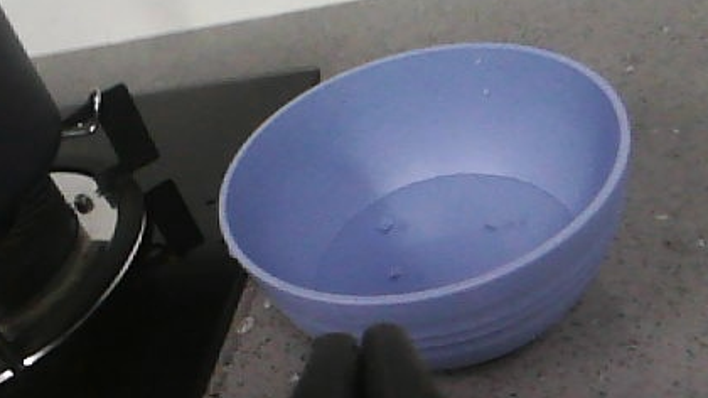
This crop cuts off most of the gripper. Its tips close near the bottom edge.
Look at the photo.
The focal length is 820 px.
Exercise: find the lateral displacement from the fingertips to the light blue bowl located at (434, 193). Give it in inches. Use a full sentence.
The horizontal offset in the image from the tool tip to the light blue bowl located at (434, 193) is 1.3 inches to the right.
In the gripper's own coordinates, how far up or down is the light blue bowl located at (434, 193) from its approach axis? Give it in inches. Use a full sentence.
The TCP, moving up or down in the end effector's frame to center on the light blue bowl located at (434, 193), needs to go 2.7 inches down.
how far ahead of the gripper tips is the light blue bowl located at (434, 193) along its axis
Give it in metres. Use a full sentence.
Ignoring sideways offset, the light blue bowl located at (434, 193) is ahead of the fingertips along the gripper's axis by 0.238 metres.
